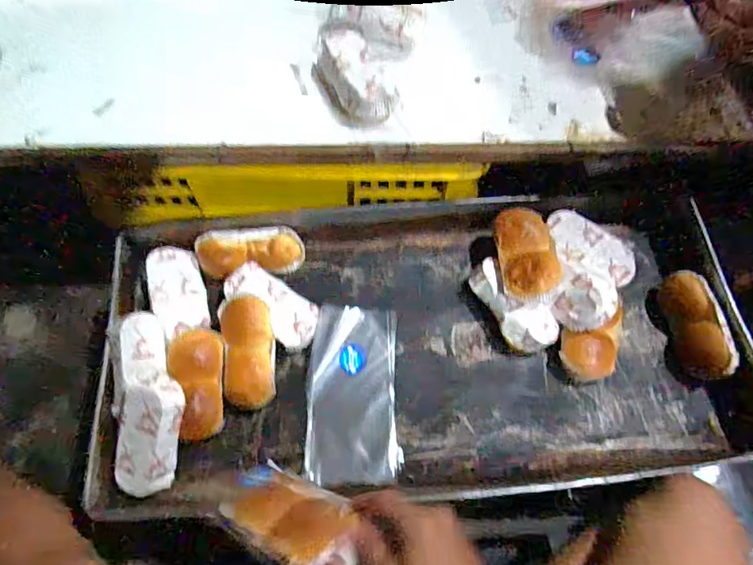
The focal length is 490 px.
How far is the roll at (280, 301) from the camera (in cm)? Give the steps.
Opposite edges: (227, 277), (312, 338)
True span ≈ 14.2 cm
Apparent span = √((312 − 227)² + (338 − 277)²) = 105 px
Depth = focal length × true span ÷ apparent span = 490 × 14.2 ÷ 105 = 66.3 cm
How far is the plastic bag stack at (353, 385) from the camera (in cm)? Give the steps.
Opposite edges: (353, 306), (353, 485)
True span ≈ 23.1 cm
Apparent span = 485 − 306 = 179 px
Depth = focal length × true span ÷ apparent span = 490 × 23.1 ÷ 179 = 63.2 cm
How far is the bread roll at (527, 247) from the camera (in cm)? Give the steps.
Opposite edges: (527, 207), (527, 299)
True span ≈ 12.2 cm
Apparent span = 299 − 207 = 92 px
Depth = focal length × true span ÷ apparent span = 490 × 12.2 ÷ 92 = 65.0 cm
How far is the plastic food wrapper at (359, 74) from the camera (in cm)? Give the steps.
Opposite edges: (324, 32), (381, 123)
True span ≈ 14.3 cm
Apparent span = √((381 − 324)² + (123 − 32)²) = 107 px
Depth = focal length × true span ÷ apparent span = 490 × 14.3 ÷ 107 = 65.5 cm
